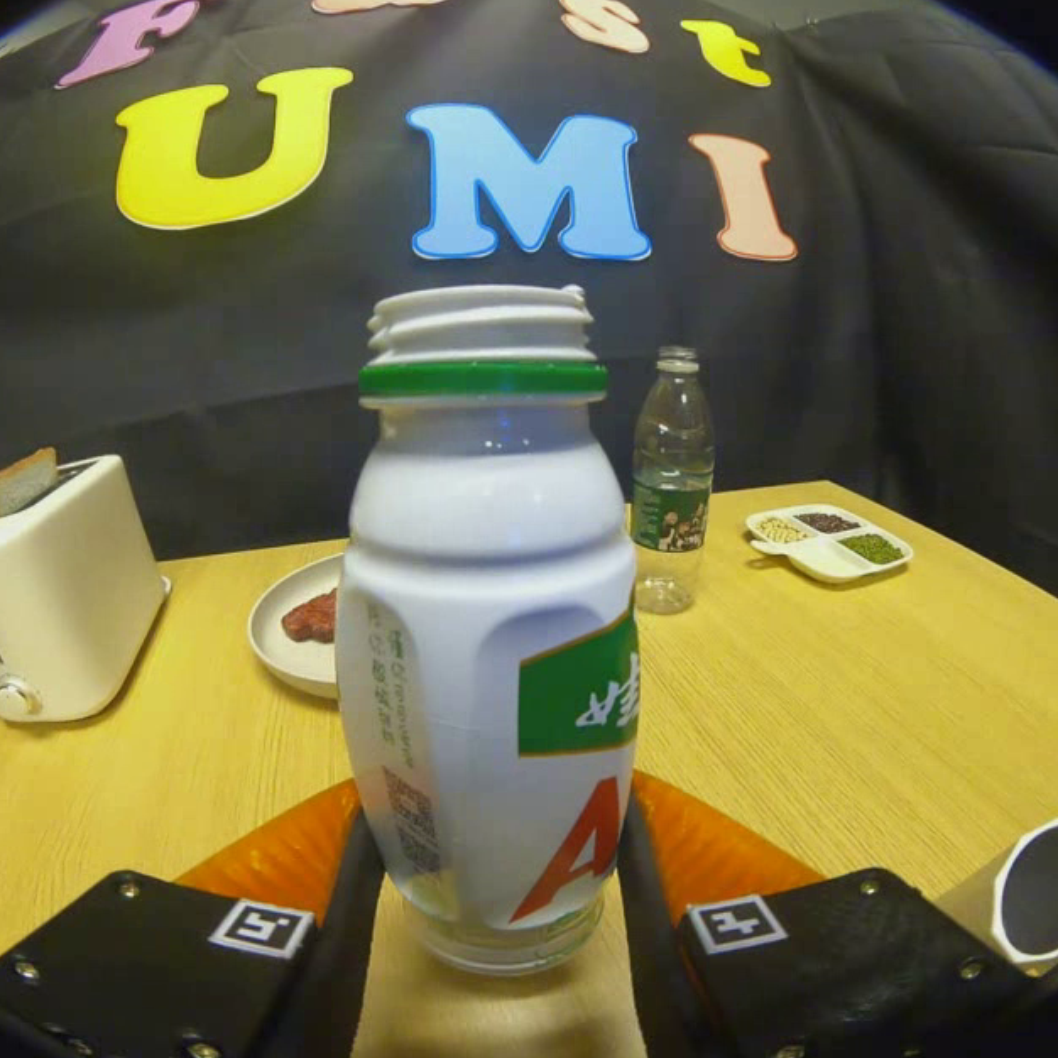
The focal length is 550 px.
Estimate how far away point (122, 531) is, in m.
0.39
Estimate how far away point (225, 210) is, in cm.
47.5
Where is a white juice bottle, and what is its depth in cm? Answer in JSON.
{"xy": [489, 673], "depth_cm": 7.6}
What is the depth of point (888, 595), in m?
0.39
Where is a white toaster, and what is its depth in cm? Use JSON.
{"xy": [46, 588], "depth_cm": 25.3}
